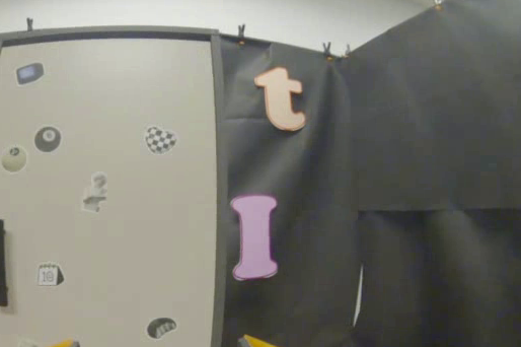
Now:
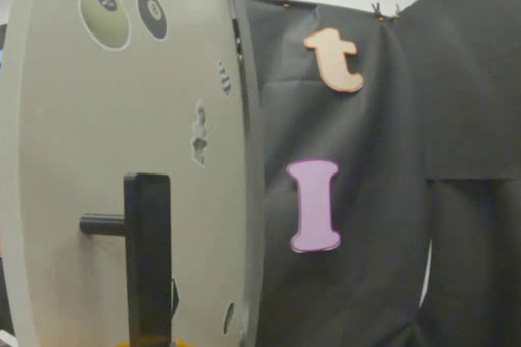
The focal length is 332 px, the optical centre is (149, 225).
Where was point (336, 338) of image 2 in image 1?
hidden
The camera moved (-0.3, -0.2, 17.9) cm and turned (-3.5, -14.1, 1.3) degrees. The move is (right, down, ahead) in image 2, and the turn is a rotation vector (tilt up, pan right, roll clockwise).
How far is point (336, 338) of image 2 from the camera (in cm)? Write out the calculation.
Match in image 1: hidden, so can't triangulate
Depth by eye ≈ 51.6 cm
